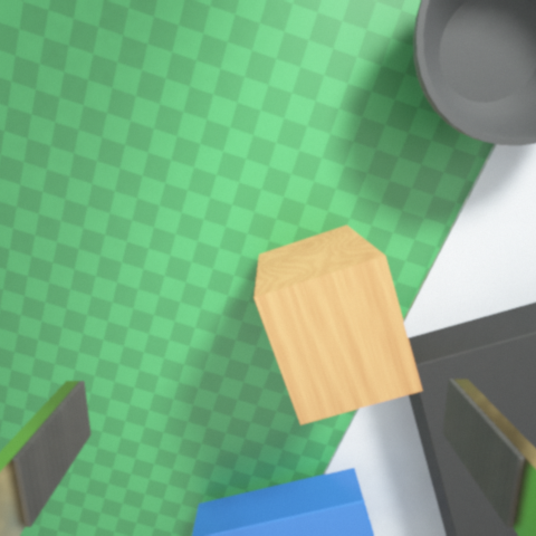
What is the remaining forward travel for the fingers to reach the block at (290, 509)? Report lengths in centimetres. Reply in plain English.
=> Still 11.9 cm.
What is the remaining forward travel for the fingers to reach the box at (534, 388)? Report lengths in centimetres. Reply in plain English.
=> Still 10.6 cm.
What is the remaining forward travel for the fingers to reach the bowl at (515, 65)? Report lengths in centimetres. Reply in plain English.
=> Still 13.2 cm.
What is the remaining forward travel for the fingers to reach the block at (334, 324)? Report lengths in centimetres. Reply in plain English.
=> Still 6.1 cm.
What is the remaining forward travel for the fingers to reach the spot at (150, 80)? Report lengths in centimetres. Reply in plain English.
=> Still 14.3 cm.
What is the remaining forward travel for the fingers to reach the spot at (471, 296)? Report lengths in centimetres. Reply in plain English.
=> Still 13.9 cm.
